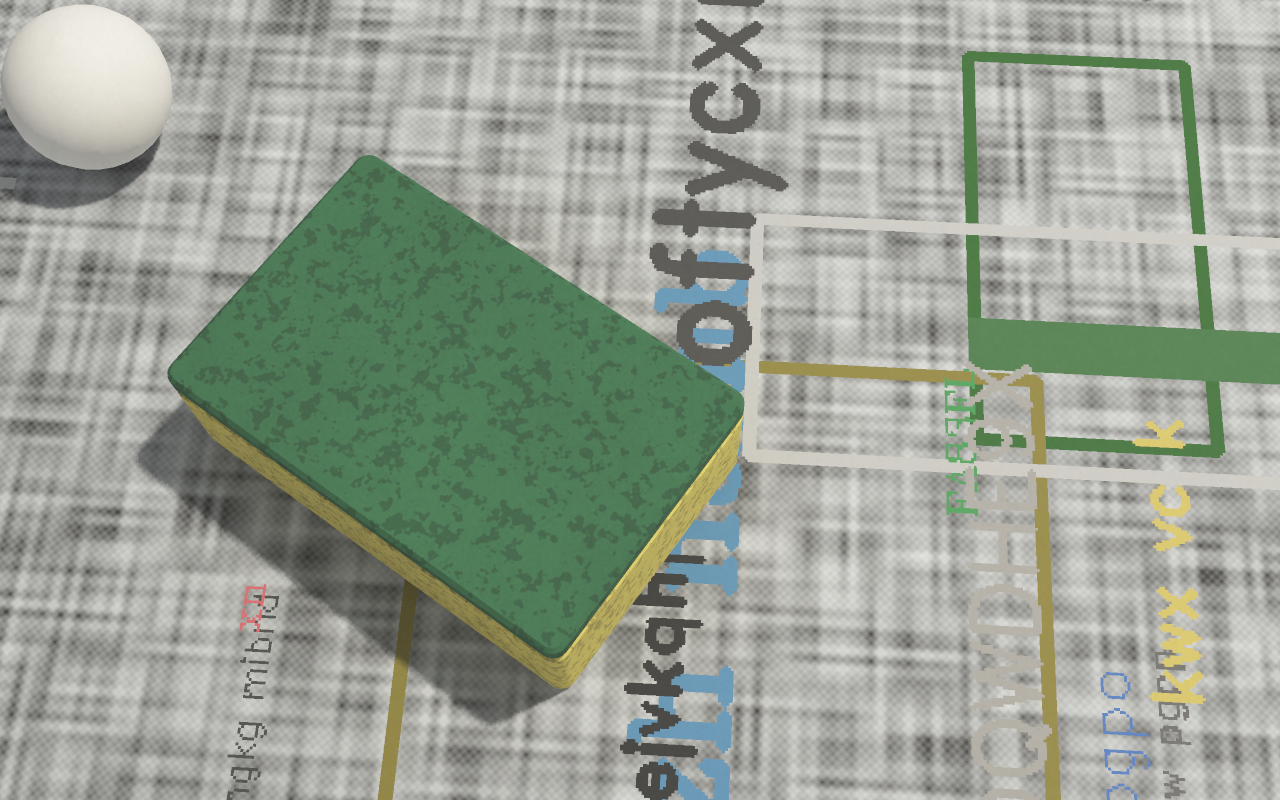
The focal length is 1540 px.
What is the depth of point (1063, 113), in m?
0.40
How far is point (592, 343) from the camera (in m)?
0.33
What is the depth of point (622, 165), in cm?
39.2
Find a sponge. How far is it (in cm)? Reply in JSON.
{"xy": [464, 415], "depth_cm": 32.6}
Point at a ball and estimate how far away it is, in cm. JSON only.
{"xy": [86, 87], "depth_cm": 36.0}
